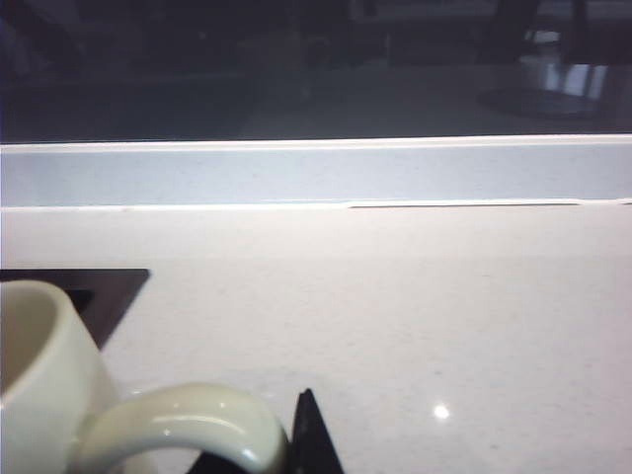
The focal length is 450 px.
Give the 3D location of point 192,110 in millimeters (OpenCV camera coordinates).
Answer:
(-109, -105, 378)

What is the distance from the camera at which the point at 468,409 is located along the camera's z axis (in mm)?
196

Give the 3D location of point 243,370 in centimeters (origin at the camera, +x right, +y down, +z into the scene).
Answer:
(-3.8, 6.6, 22.1)

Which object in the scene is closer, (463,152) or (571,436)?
(571,436)

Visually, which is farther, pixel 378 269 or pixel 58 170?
pixel 58 170

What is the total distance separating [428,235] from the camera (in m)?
0.342

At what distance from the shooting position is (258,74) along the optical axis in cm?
36.4

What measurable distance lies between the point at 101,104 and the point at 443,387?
34.4 cm

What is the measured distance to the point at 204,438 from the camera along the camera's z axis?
0.236 ft

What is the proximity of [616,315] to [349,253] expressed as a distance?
16.4cm

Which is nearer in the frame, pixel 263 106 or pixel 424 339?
pixel 424 339

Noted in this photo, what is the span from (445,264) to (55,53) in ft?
1.125

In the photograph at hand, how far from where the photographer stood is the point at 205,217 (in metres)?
0.379

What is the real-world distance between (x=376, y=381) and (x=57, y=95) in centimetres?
34.7

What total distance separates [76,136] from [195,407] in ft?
1.269

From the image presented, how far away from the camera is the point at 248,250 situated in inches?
12.93

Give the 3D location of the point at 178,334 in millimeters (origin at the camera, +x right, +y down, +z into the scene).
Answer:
(-79, 54, 247)

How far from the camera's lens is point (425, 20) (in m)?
0.344

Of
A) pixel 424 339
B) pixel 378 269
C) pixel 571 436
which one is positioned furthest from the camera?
pixel 378 269

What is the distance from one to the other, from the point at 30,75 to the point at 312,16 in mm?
235

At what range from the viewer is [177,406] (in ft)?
0.244

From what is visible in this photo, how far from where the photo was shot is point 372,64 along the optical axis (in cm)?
35.8

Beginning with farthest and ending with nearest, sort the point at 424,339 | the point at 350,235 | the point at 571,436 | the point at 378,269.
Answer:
the point at 350,235 → the point at 378,269 → the point at 424,339 → the point at 571,436
